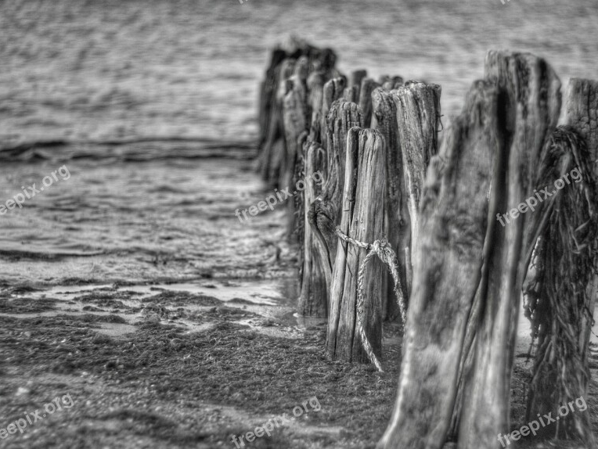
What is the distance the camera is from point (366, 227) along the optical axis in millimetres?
4451

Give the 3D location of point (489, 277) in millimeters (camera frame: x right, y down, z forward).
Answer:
(955, 265, 3354)

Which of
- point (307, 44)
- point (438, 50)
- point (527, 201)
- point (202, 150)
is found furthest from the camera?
point (438, 50)

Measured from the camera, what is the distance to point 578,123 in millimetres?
3624

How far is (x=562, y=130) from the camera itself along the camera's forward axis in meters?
3.56

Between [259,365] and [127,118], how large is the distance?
1226 cm

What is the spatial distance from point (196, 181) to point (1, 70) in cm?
1288

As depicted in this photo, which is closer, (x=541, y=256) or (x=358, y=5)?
(x=541, y=256)

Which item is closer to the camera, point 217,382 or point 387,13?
point 217,382

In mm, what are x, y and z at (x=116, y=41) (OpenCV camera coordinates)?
(-7582, -7614, 27670)

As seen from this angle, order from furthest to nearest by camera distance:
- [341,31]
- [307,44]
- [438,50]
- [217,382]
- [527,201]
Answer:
1. [341,31]
2. [438,50]
3. [307,44]
4. [217,382]
5. [527,201]

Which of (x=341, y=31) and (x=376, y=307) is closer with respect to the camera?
(x=376, y=307)

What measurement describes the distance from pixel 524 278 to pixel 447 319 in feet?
1.54

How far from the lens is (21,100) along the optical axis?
55.6ft

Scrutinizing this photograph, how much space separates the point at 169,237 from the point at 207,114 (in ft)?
29.0

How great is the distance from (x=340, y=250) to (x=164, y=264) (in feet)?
9.79

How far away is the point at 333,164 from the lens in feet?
16.8

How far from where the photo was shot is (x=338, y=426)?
12.6 feet

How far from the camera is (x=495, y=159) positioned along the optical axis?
3300 millimetres

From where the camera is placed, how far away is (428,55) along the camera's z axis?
2494cm

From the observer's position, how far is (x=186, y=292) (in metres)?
6.13

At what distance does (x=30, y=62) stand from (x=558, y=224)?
22247 mm

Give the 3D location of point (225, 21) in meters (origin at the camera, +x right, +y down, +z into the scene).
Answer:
(-3.76, -10.43, 34.27)
